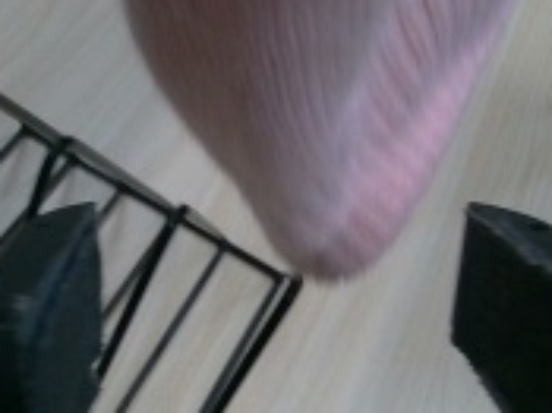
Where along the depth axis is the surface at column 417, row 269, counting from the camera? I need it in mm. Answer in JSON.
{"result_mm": 378}
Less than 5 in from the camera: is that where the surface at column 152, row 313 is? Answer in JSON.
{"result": false}
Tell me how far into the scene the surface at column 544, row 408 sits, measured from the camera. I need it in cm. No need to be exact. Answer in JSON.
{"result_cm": 8}
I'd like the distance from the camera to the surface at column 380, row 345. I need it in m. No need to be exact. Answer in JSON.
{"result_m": 0.35}
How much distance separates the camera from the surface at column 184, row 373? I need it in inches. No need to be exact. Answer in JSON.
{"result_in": 13}
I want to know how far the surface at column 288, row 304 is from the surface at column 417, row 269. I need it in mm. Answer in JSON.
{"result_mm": 83}
